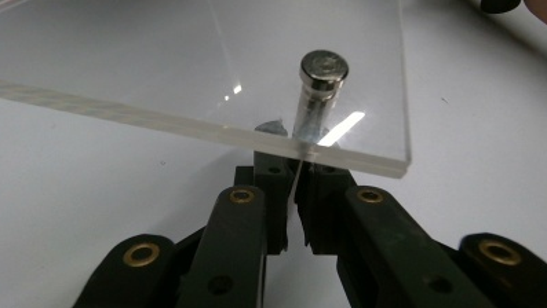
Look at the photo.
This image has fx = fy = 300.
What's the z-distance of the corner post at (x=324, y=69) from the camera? The camera is 3.1 inches from the corner post at (x=324, y=69).
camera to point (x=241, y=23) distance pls Around 6.2 inches.
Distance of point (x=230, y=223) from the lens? Estimated at 2.5 inches.
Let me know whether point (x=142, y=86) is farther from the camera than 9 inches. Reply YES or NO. NO
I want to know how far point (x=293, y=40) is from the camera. 6.4 inches, roughly.
